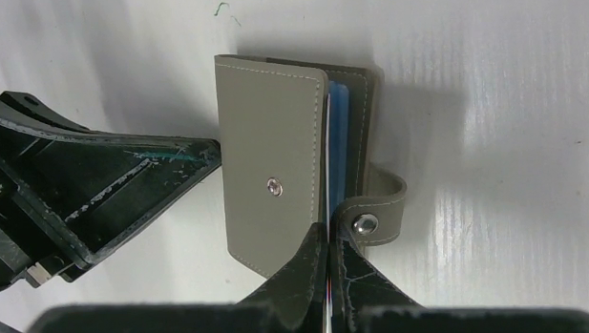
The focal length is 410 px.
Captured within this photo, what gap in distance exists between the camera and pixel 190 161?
218mm

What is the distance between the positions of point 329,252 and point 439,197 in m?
0.07

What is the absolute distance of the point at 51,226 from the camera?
0.20 metres

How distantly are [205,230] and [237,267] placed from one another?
0.03 metres

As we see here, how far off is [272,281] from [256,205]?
0.354 feet

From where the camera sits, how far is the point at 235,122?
0.20 metres

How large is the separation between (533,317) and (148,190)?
20.8 centimetres

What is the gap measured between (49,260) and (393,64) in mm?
176

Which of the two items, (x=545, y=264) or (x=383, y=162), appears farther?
(x=383, y=162)

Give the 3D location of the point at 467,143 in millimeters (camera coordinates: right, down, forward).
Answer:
(65, -9, 151)

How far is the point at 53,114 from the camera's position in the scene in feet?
0.80

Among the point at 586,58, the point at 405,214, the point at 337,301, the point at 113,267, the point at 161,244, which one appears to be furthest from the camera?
the point at 113,267

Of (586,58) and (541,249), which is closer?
(586,58)

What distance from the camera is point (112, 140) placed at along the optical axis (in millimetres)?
213

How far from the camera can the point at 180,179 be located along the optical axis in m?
0.22

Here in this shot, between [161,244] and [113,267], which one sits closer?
[161,244]

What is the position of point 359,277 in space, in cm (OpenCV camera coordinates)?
(1.5, 2.5, 9.1)

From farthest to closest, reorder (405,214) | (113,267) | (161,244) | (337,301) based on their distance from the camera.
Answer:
(113,267)
(161,244)
(405,214)
(337,301)

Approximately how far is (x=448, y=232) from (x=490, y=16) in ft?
0.27

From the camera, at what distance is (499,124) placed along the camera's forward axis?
5.59 inches

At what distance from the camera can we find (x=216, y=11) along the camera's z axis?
21.1 cm

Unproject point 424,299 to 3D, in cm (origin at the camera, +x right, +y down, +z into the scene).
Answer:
(5.9, 6.0, 17.9)

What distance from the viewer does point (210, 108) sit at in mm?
231
